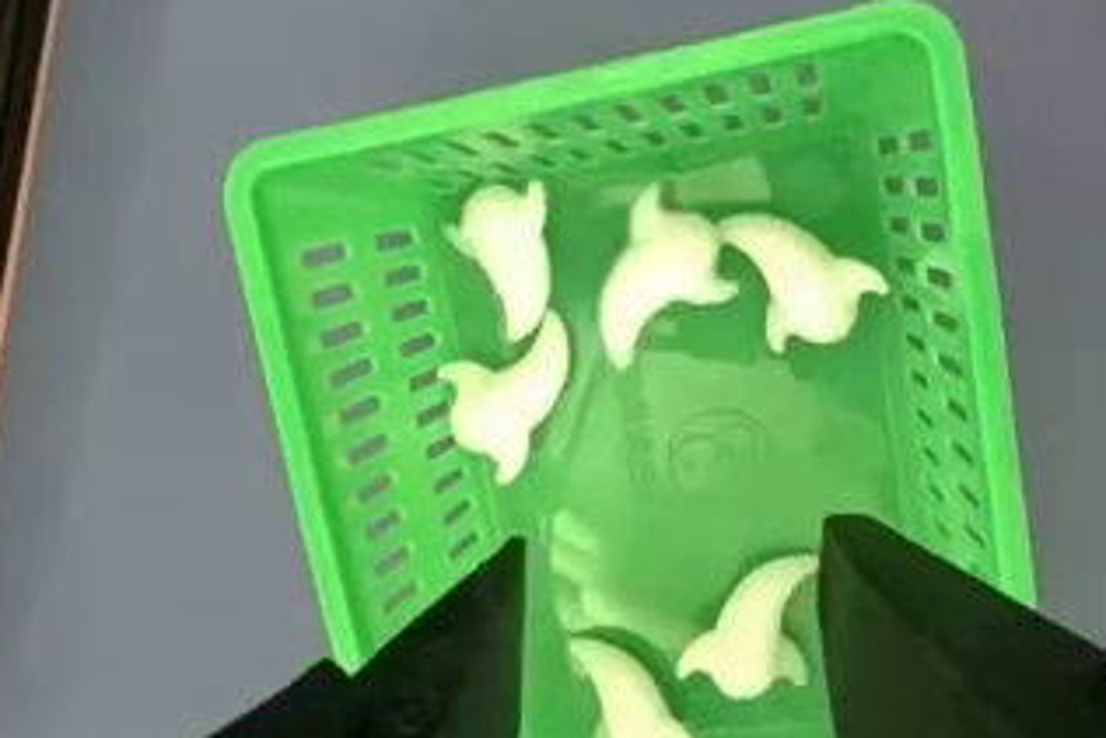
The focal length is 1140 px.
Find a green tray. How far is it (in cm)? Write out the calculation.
Position in the image: (309, 309)
Endpoints: (324, 621), (1021, 463)
Size in pixels = √((1021 - 324)² + (621 - 463)²) = 715 px
Physical size ≈ 11.5 cm
Depth = focal length · physical size / size in pixels = 1140 · 11.5 / 715 = 18.3 cm
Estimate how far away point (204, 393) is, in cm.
25.8
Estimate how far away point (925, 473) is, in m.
0.21
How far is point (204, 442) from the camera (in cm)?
26.1
